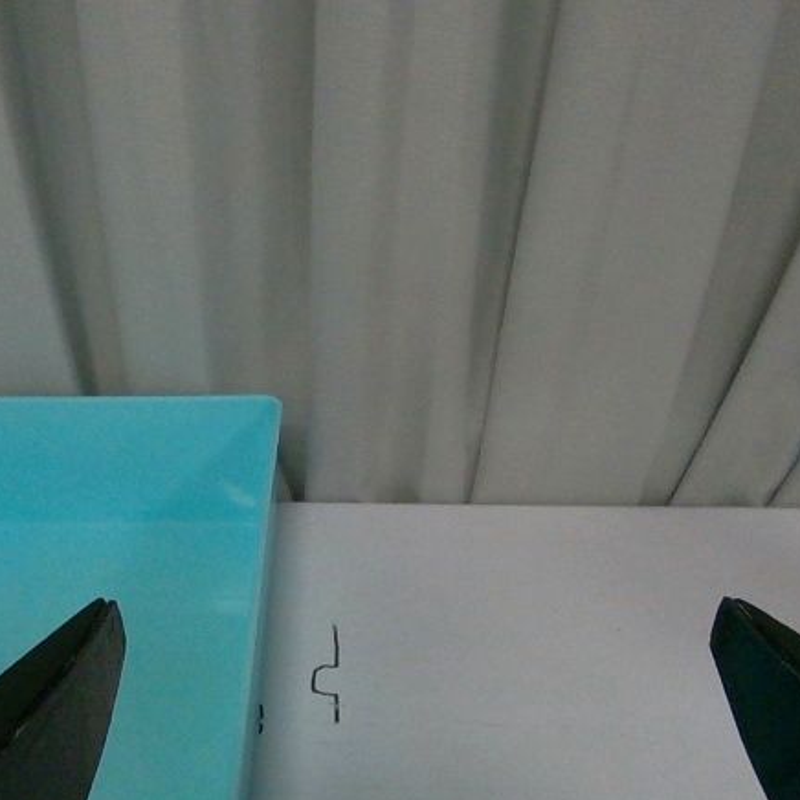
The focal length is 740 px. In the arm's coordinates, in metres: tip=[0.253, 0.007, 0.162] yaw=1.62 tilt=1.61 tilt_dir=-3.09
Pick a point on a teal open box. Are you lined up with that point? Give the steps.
Teal open box: at (103, 404)
Where the gripper would land if lowered straight down: below the image
Error right in the image ~ -0.160 m
Error up in the image ~ 0.362 m
Image right, in the arm's axes = (cos(yaw), sin(yaw)) = (cos(1.62), sin(1.62)) = (-0.049, 0.999)
Image up, in the arm's axes = (-sin(yaw), cos(yaw)) = (-0.999, -0.049)
Move = error right * image right + error up * image up = -0.160 * (-0.049, 0.999) + 0.362 * (-0.999, -0.049) = (-0.354, -0.178) m
Goal = tip + move = (0.253, 0.007) + (-0.354, -0.178) = (-0.101, -0.171) m
Length of the move = sqrt((-0.354)**2 + (-0.178)**2) = 0.396 m
Lined up (within 0.02 m)? 0.396 >= 0.02, so no
